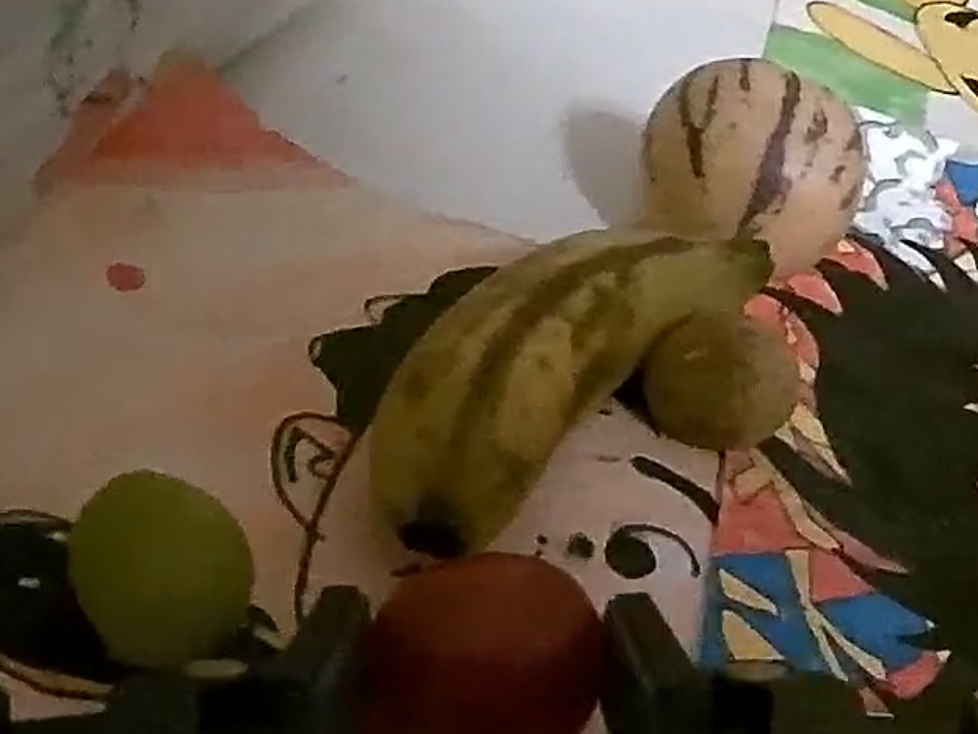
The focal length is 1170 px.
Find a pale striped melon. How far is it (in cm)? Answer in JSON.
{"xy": [756, 159], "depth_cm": 24.1}
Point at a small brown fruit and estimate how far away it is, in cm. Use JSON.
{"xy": [720, 378], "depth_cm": 21.5}
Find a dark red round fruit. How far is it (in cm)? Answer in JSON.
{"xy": [485, 676], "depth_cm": 14.3}
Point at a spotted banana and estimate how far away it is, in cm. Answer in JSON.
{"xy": [536, 394], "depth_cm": 18.4}
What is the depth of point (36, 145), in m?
0.17
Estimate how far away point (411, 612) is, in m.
0.15
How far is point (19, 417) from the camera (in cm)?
17.9
